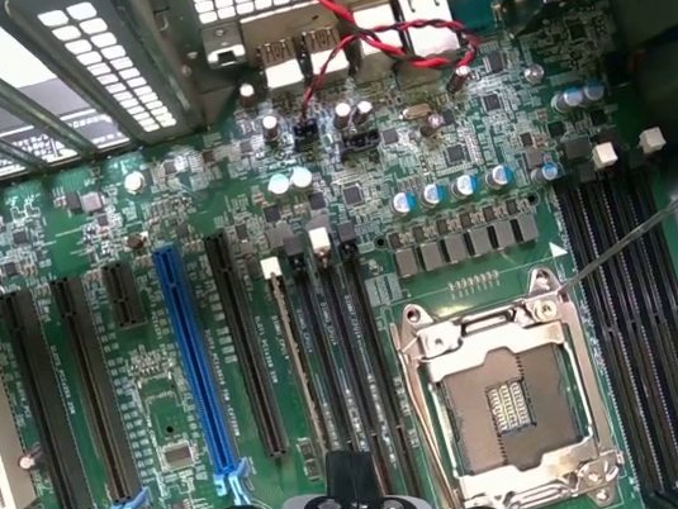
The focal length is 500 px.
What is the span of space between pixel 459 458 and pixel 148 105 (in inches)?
7.01

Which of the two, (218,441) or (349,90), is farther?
(349,90)

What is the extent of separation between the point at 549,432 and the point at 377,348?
80 millimetres

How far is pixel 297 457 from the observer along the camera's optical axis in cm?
19.7

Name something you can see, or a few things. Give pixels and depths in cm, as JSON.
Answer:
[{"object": "metal socket", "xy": [505, 407], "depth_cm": 20.5}]

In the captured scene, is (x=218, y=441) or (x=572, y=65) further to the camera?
(x=572, y=65)

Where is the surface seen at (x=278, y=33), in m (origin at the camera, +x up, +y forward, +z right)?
(0.081, 0.185, -0.022)

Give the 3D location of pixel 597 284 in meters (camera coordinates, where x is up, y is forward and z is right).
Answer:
(-0.012, 0.208, 0.106)

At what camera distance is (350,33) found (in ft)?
0.632

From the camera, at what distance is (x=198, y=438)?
0.194 m

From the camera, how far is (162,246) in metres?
0.198

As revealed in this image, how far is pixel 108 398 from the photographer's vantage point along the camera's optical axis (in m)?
0.189

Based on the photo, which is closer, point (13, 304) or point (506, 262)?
point (13, 304)

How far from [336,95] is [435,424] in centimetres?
14.0

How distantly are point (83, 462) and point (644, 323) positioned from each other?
237 mm

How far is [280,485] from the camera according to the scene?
0.641 feet

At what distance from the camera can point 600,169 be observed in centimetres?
19.9

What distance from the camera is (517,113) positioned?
0.215m
